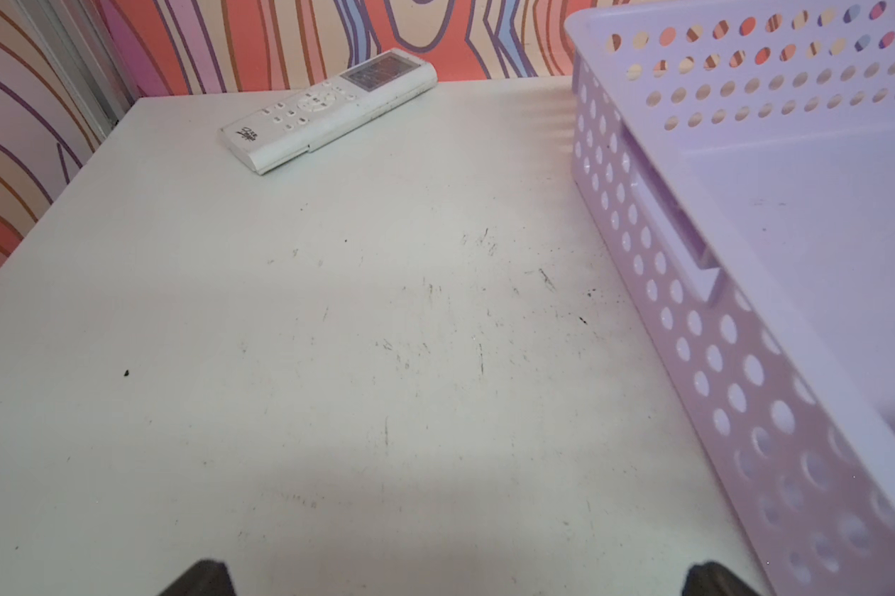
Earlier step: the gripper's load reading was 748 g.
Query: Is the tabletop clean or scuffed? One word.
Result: Scuffed
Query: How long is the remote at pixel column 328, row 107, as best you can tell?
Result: Somewhere around 15.6 cm.
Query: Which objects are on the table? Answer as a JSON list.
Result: ["remote control", "plastic basket"]
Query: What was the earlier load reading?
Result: 748 g
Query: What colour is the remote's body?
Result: White
